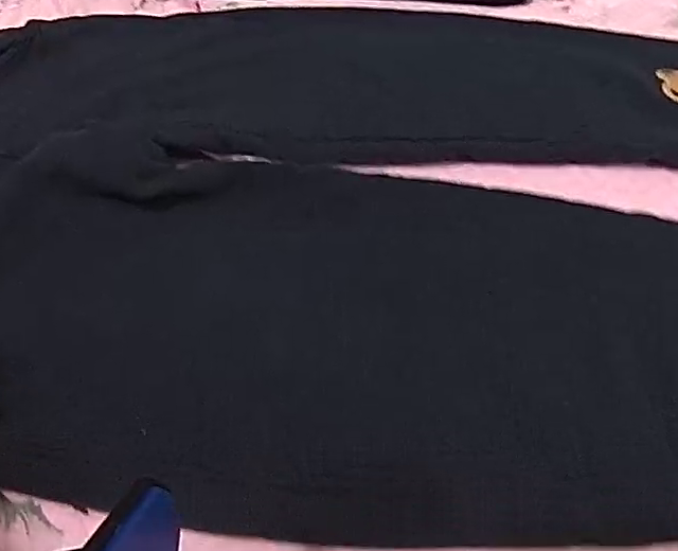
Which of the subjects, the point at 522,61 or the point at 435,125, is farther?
the point at 522,61

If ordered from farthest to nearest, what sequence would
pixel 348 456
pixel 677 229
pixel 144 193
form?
pixel 144 193 > pixel 677 229 > pixel 348 456

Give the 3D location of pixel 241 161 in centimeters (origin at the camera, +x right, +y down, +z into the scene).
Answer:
(-4.3, -4.9, 27.6)

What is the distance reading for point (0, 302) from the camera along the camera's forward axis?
0.235m

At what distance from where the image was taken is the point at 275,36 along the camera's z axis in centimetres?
37.2

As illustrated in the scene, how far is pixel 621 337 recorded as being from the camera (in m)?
0.203

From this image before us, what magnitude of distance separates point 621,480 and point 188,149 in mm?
227

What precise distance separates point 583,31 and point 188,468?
1.119ft

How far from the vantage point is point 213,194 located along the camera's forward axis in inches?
10.55

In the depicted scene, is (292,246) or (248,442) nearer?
(248,442)

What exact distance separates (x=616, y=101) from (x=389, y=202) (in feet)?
0.489

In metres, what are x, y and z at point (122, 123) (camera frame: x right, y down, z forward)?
(-0.115, -0.079, 0.322)

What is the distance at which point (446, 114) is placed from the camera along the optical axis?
1.007 feet

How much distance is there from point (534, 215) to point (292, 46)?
0.190 meters

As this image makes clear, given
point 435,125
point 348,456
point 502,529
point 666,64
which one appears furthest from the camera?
point 666,64

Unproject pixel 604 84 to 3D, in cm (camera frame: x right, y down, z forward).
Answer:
(14.1, -10.6, 32.3)

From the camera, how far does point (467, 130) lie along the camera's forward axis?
0.976ft

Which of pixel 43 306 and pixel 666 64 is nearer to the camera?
pixel 43 306

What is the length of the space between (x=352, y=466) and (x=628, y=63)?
29.2 cm

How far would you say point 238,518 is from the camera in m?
0.169

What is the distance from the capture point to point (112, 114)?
0.330 metres

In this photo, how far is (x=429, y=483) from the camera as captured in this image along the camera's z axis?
0.173 metres

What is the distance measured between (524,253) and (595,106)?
0.126 meters
